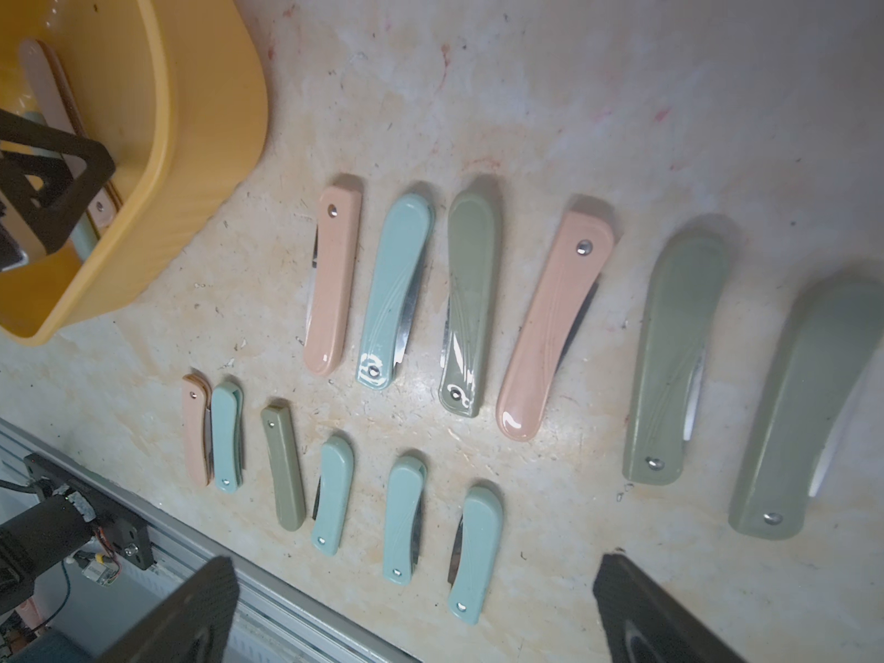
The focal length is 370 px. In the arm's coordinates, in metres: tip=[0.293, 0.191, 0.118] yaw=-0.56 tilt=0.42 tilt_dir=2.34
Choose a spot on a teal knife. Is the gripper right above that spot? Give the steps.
Teal knife: pixel (410, 217)
Spot straight below the gripper: (503, 394)
Error right in the image ~ -0.048 m
Error up in the image ~ 0.073 m
Image right, in the arm's axes = (cos(yaw), sin(yaw)) = (cos(-0.56), sin(-0.56)) = (0.847, -0.531)
Image up, in the arm's axes = (-sin(yaw), cos(yaw)) = (0.531, 0.847)
Move = error right * image right + error up * image up = -0.048 * (0.847, -0.531) + 0.073 * (0.531, 0.847) = (-0.002, 0.087) m
Goal = tip + move = (0.293, 0.191) + (-0.002, 0.087) = (0.291, 0.278) m
Length of the move = sqrt((-0.002)**2 + 0.087**2) = 0.087 m
Lined up (within 0.02 m)? 0.087 >= 0.02, so no
